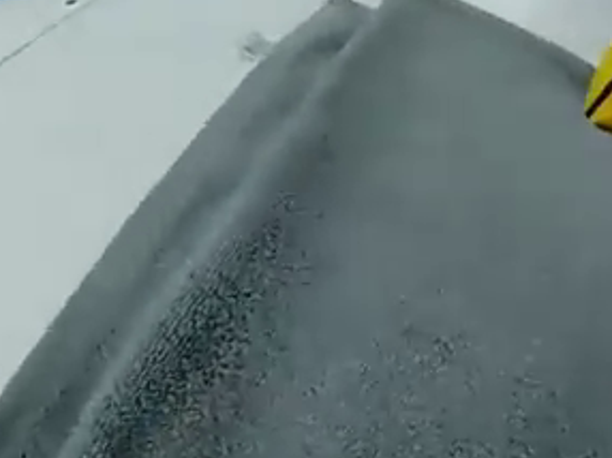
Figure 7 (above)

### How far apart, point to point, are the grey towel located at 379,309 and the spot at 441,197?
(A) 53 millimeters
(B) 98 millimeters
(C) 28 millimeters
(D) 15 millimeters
A

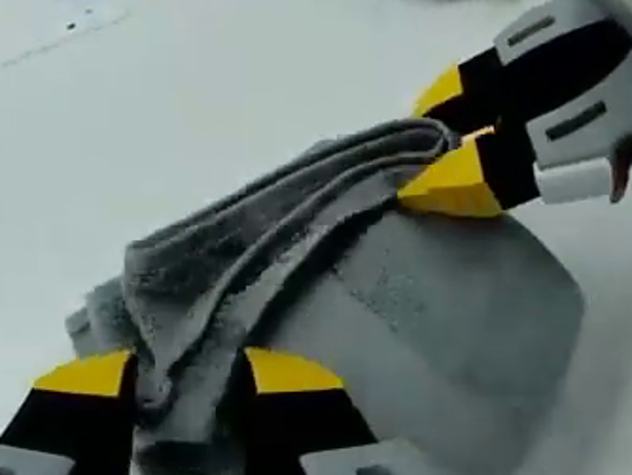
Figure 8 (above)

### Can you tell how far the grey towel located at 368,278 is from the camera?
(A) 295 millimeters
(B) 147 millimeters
B

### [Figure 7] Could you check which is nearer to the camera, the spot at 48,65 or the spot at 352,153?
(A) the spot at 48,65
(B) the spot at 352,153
B

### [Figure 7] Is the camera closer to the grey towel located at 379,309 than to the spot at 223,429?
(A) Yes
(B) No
B

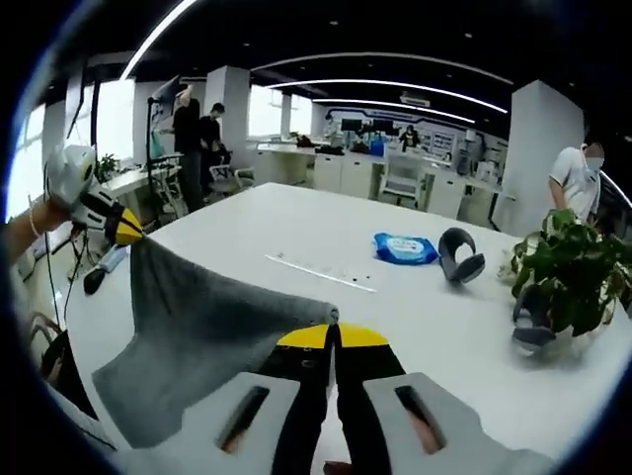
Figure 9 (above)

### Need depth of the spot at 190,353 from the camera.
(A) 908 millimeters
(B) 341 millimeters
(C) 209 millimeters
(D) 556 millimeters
C

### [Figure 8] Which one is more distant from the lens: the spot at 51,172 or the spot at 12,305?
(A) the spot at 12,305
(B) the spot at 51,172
B

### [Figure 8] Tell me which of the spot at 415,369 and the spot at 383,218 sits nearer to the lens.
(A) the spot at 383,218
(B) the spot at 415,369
B

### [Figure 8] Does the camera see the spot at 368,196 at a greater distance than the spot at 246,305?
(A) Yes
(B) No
A

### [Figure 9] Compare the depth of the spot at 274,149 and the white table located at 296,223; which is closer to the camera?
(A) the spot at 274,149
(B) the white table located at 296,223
B

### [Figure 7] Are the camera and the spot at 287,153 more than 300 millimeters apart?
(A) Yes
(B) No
B

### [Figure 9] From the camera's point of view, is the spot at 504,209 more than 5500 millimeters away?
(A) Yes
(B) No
B

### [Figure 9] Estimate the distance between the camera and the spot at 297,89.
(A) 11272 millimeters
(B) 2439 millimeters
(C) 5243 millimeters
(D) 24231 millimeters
C

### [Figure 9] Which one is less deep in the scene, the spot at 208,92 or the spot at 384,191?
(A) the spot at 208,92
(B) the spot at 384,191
B

